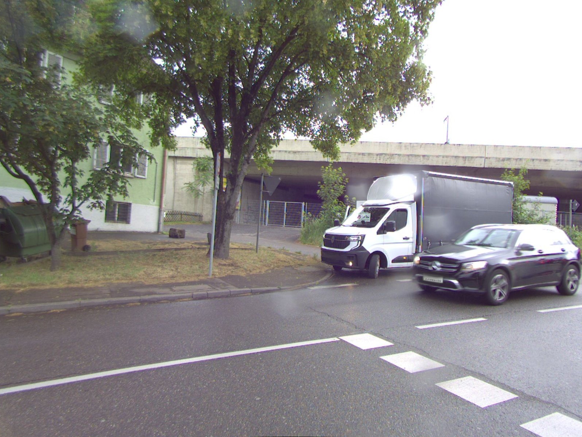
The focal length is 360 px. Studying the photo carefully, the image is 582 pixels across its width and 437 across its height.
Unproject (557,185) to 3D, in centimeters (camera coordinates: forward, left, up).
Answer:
(3113, -2332, 273)

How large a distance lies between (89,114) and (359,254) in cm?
738

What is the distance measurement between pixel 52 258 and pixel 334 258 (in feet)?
24.4

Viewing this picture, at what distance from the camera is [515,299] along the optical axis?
7414 mm

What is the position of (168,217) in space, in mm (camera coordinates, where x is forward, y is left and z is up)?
(28709, 9786, 80)

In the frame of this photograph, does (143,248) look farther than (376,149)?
No

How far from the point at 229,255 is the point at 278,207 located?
31.8m

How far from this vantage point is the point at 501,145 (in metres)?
28.4

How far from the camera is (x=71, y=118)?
6622 millimetres

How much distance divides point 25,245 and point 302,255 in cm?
837

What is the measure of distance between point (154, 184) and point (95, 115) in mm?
11507

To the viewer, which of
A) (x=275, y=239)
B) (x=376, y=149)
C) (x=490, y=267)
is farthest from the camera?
(x=376, y=149)

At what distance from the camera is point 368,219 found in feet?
34.8

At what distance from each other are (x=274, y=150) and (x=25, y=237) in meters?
23.6

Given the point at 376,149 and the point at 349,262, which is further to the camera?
the point at 376,149

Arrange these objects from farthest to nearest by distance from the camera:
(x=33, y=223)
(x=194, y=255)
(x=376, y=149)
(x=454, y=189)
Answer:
(x=376, y=149) → (x=454, y=189) → (x=194, y=255) → (x=33, y=223)

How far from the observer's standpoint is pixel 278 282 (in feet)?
29.5

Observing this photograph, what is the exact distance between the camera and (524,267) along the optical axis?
7.66 m

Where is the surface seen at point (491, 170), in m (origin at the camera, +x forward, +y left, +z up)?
(30.66, -17.23, 3.99)

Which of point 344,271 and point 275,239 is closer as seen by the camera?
point 344,271

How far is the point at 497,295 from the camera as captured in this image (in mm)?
7672

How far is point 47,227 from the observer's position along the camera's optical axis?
347 inches

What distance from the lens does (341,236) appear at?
10644mm
